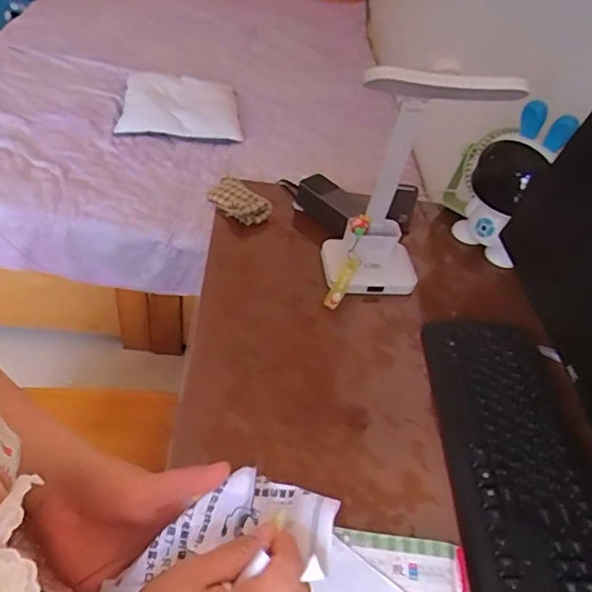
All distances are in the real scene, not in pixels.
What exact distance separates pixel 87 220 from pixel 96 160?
315 millimetres

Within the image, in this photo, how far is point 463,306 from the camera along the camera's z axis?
909 millimetres

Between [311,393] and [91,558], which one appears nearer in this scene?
[91,558]

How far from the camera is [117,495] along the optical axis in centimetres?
31.8

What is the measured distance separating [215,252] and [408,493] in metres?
0.471

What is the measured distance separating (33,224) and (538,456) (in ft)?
4.008

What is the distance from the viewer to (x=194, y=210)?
1387 millimetres

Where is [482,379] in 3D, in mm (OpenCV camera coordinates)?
(241, 108, 665)

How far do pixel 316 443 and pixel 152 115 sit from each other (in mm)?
1480

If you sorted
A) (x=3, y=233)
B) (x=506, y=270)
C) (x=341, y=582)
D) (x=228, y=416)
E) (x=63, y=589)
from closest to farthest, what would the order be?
(x=63, y=589)
(x=341, y=582)
(x=228, y=416)
(x=506, y=270)
(x=3, y=233)

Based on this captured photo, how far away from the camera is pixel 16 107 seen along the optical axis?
1660 millimetres

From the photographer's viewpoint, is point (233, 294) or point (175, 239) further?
point (175, 239)

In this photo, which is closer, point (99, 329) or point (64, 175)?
point (64, 175)

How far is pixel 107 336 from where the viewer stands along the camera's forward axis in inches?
64.52

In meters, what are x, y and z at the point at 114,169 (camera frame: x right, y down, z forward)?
(-0.532, -0.372, 1.510)

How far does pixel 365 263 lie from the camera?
80.6 centimetres

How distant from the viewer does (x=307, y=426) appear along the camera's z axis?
0.622 metres

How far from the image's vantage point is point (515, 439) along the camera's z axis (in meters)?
0.608

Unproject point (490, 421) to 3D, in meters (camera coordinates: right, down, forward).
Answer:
(0.235, 0.151, 0.622)

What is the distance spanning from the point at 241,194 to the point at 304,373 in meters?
0.387

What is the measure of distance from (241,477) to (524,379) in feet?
1.527

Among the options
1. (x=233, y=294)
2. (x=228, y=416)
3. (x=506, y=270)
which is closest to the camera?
(x=228, y=416)

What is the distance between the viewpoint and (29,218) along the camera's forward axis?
129.6 cm
